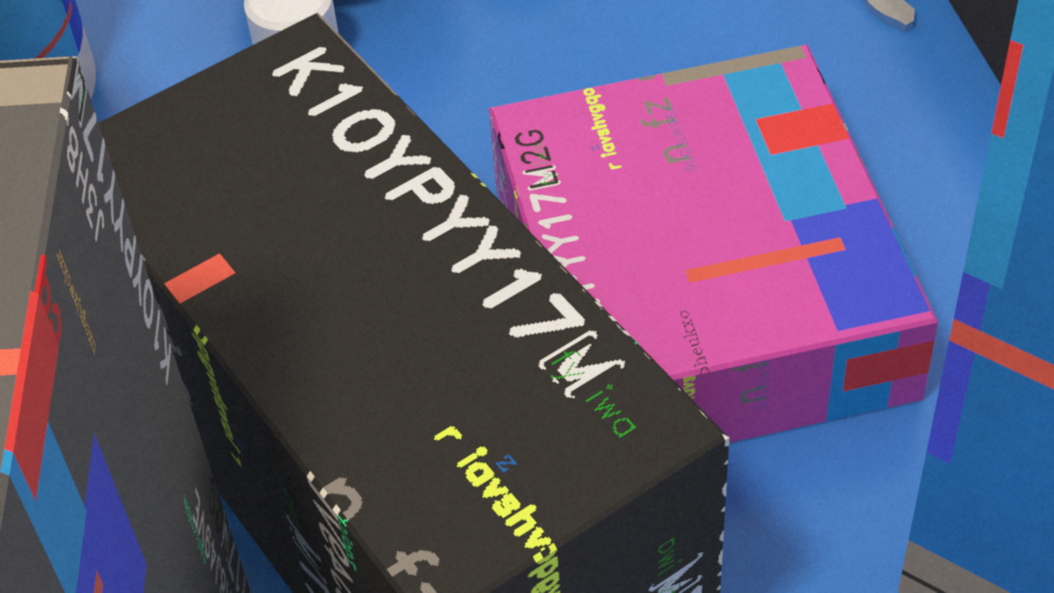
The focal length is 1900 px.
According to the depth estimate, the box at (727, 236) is 40.8 cm from the camera.
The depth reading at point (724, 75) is 43.9 cm.
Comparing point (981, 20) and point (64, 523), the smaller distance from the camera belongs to point (64, 523).
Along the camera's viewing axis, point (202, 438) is 39.0 cm out.
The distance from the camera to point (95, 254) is 26.4 cm.
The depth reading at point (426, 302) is 33.9 cm.
